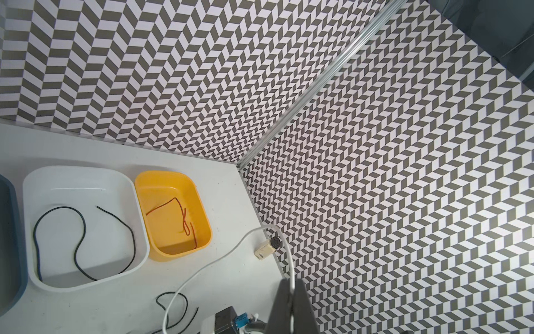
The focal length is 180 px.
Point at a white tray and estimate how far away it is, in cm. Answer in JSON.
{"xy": [82, 188], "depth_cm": 45.3}
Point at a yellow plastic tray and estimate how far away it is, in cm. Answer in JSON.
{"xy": [158, 186], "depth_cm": 60.3}
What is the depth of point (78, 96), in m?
0.470
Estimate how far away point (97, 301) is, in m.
0.380
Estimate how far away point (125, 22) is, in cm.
40.7
